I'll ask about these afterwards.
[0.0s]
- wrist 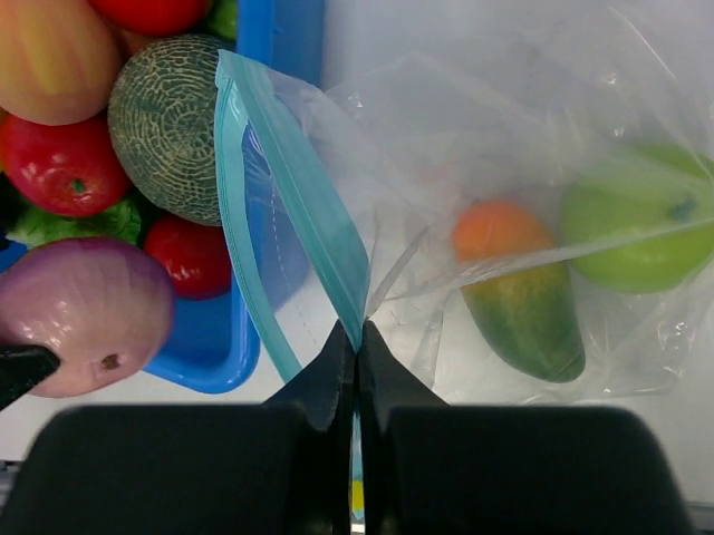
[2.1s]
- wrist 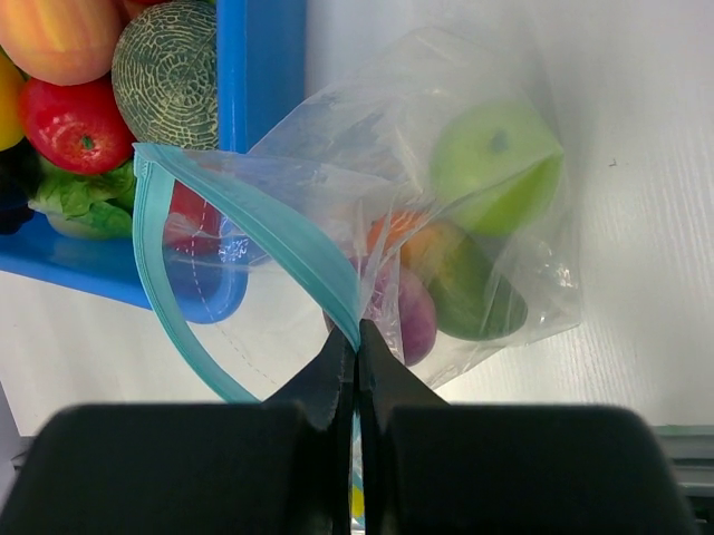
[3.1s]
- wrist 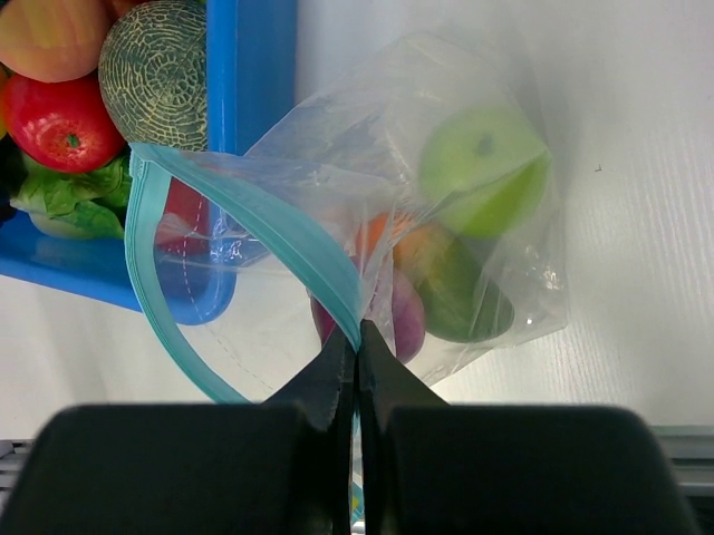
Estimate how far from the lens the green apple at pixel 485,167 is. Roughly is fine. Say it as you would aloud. eleven inches
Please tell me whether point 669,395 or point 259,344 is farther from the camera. point 259,344
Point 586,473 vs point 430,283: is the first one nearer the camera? yes
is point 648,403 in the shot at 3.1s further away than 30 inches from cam no
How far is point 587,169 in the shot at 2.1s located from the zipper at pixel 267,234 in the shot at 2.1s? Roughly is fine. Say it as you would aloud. ten inches
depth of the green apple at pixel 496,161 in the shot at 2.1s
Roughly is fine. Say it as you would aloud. eleven inches
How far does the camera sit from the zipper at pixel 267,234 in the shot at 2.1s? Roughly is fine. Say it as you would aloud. five inches
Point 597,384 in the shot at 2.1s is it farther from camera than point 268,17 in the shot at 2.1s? yes
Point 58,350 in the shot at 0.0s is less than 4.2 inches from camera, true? no
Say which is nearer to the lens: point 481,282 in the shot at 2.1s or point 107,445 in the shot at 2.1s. point 107,445 in the shot at 2.1s
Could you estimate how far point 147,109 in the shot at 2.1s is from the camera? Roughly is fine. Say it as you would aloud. eleven inches
